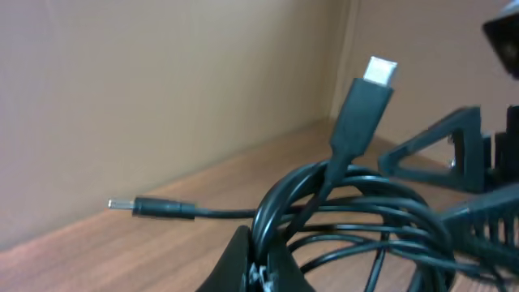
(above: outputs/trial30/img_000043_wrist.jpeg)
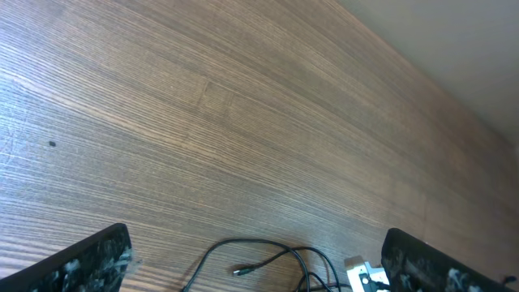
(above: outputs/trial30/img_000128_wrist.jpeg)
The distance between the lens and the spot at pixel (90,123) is 26.5 centimeters.
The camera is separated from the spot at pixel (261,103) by 37.4 centimeters.
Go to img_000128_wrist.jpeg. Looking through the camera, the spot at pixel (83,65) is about 27.2 centimeters away.
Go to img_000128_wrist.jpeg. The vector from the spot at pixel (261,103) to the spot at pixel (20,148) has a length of 26.8 centimeters.
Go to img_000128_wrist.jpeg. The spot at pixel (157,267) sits 27.0 centimeters from the camera.
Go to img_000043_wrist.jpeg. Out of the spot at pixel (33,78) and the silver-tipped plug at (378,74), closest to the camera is the silver-tipped plug at (378,74).
